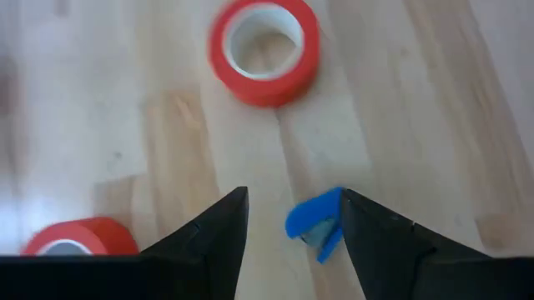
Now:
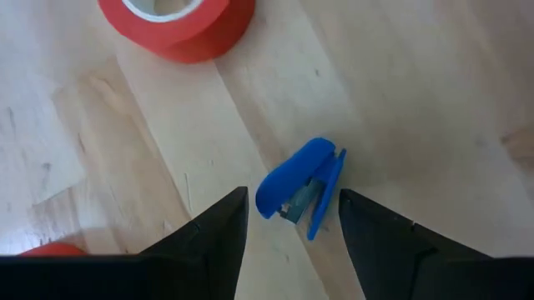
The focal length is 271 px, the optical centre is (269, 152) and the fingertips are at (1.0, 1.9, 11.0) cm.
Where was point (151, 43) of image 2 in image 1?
[240, 91]
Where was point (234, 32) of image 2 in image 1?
[293, 93]
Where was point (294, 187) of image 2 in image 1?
[316, 220]
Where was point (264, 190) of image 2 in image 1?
[292, 217]
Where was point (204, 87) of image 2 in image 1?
[263, 127]
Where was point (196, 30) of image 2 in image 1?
[276, 91]
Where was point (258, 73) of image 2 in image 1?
[305, 127]
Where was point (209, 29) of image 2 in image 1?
[283, 92]
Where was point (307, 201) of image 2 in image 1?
[323, 232]
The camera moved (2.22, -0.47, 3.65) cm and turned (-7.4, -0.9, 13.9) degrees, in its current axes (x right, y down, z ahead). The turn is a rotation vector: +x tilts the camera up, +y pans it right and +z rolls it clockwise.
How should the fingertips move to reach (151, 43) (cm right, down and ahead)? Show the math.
Match in image 1: (240, 91)
Lens distortion: small
With the camera's turn undone = (240, 91) rotated by (7.4, 0.9, -13.9) degrees = (225, 62)
Disparity in x = 225 - 151 = 74 px
Pixels from centre = 225 - 269 = -44 px
Depth = (focal length * move right - pixels from centre * move ahead) / disparity = (271 * 2.22 - (-44) * 3.65) / 74 = (601.62 - (-160.6)) / 74 = 762.22 / 74 = 10.3 cm
Right of the camera = (x - centre x) * depth / focal length = (151 - 269) * 10.3 / 271 = -4.5 cm
Down from the camera = (y - centre y) * depth / focal length = (43 - 152) * 10.3 / 271 = -4.1 cm
From the fingertips = (right, down, depth) - fingertips = (-4.5, -4.1, 10.3) - (1.0, 1.9, 11.0) = (-5.5, -6.0, -0.7) cm
Between the fingers? no
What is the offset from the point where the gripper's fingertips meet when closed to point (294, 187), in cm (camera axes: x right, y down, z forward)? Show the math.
Match in image 1: (316, 220)
Lens distortion: small
With the camera's turn undone = (316, 220) rotated by (7.4, 0.9, -13.9) degrees = (330, 171)
Disparity in x = 330 - 294 = 36 px
Pixels from centre = 330 - 269 = 61 px
Depth = (focal length * move right - pixels from centre * move ahead) / disparity = (271 * 2.22 - 61 * 3.65) / 36 = (601.62 - 222.65) / 36 = 378.97 / 36 = 10.5 cm
Right of the camera = (x - centre x) * depth / focal length = (294 - 269) * 10.5 / 271 = 1.0 cm
Down from the camera = (y - centre y) * depth / focal length = (187 - 152) * 10.5 / 271 = 1.4 cm
From the fingertips = (right, down, depth) - fingertips = (1.0, 1.4, 10.5) - (1.0, 1.9, 11.0) = (0.0, -0.5, -0.5) cm
Between the fingers? yes
